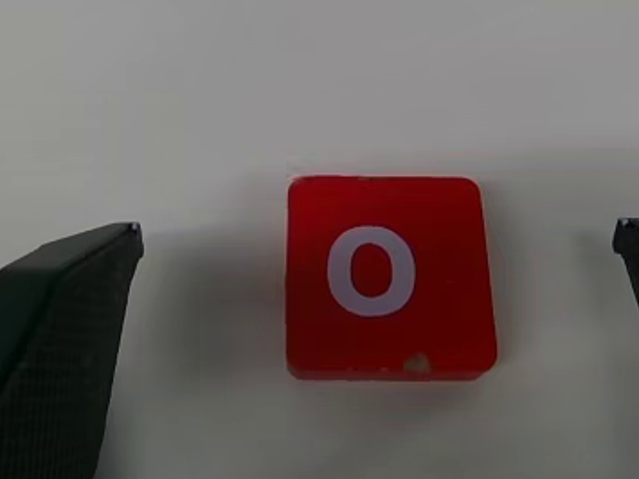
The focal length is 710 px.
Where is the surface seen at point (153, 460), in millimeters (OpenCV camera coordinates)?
(-25, 33, 107)

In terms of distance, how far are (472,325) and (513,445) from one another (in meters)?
0.020

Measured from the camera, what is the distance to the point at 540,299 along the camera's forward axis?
0.119 meters

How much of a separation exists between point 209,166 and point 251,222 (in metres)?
0.014

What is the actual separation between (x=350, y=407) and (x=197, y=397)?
0.078ft

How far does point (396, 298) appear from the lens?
0.108 metres

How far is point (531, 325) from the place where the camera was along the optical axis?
118mm

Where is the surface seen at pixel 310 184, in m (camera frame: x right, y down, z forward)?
(-0.002, -0.009, 0.115)

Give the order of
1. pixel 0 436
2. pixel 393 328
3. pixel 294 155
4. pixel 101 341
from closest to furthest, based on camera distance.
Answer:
pixel 0 436, pixel 101 341, pixel 393 328, pixel 294 155

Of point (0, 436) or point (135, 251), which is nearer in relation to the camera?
point (0, 436)

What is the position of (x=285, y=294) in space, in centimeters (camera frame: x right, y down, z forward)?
(-0.6, 0.9, 11.8)

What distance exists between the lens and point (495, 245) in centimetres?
12.3

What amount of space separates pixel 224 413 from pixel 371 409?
0.075 ft

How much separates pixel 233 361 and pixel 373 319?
2.4cm

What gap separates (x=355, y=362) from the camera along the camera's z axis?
0.105m

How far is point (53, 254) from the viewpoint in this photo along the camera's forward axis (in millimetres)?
83

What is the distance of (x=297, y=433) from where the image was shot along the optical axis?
0.363ft

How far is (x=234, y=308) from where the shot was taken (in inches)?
4.57

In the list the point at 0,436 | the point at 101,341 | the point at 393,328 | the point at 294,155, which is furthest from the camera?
the point at 294,155

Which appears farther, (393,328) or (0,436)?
(393,328)

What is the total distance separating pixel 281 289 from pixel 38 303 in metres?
0.053

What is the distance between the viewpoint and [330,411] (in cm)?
11.2

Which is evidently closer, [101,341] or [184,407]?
[101,341]
